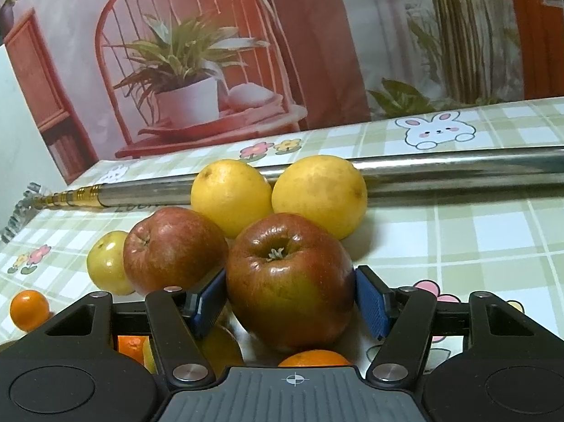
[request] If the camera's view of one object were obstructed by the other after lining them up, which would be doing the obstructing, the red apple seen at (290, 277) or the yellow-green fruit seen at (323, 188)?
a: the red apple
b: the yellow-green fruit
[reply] a
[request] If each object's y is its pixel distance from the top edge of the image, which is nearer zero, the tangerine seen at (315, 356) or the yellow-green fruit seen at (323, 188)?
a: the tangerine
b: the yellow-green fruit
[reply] b
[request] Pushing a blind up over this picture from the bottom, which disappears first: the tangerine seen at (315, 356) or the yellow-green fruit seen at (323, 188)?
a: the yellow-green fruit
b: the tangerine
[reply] b
